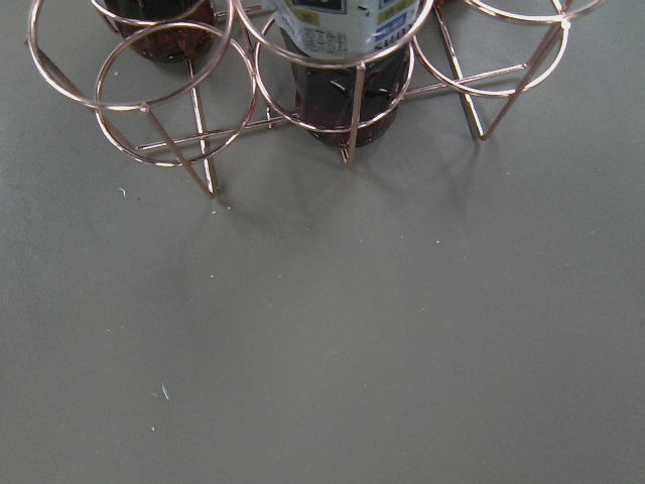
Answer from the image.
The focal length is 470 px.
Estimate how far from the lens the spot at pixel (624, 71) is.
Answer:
~31.8 centimeters.
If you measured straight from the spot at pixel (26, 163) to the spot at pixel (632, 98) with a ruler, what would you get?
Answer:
~40.8 centimeters.
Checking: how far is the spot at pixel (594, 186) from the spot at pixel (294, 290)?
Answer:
~20.3 centimeters.
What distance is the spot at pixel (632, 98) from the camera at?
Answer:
~31.4 centimeters.
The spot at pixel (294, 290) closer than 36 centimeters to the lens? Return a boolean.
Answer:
True
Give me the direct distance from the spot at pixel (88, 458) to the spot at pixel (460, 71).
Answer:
~33.7 centimeters.
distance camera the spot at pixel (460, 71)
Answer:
~31.9 centimeters.
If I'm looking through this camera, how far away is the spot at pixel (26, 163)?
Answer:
~31.0 centimeters.
